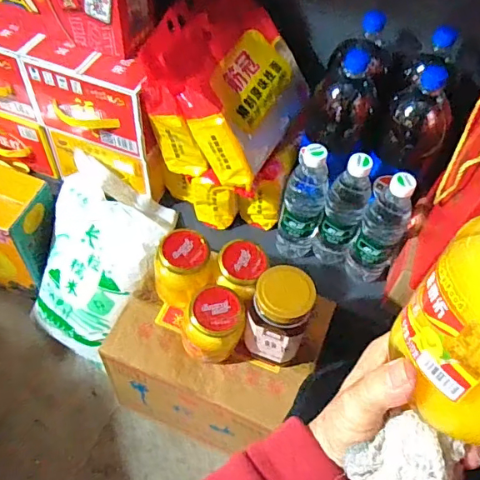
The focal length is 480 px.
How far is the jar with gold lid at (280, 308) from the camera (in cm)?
65.0
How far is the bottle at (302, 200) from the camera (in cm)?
77.7
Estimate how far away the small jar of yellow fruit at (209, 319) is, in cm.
67.5
